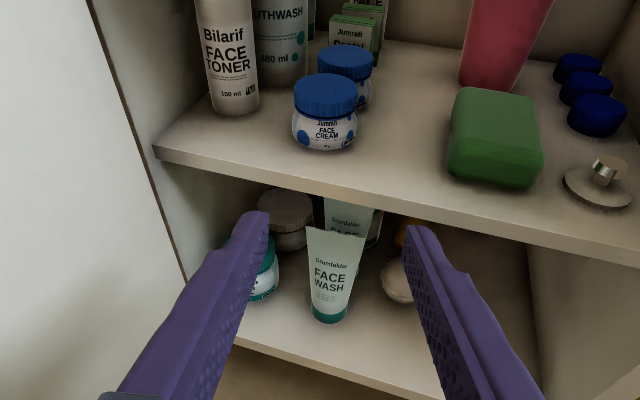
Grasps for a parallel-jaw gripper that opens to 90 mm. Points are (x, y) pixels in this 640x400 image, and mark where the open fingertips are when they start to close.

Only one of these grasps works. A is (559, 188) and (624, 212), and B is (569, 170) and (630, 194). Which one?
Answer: B

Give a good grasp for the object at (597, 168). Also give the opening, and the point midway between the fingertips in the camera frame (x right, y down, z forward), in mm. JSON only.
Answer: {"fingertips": [[568, 171], [629, 198]], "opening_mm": 43, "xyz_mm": [209, -12, 292]}

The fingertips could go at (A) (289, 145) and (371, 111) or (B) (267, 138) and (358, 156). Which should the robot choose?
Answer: A

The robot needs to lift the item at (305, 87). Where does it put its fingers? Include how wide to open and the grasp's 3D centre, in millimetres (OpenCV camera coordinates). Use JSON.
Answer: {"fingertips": [[280, 119], [368, 122]], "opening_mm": 75, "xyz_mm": [4, -67, 330]}

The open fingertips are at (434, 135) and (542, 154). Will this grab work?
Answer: Yes

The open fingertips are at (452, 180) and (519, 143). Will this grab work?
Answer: No

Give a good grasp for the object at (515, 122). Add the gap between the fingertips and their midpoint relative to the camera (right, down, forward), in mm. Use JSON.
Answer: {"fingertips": [[435, 132], [545, 168]], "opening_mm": 88, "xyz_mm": [137, -41, 318]}

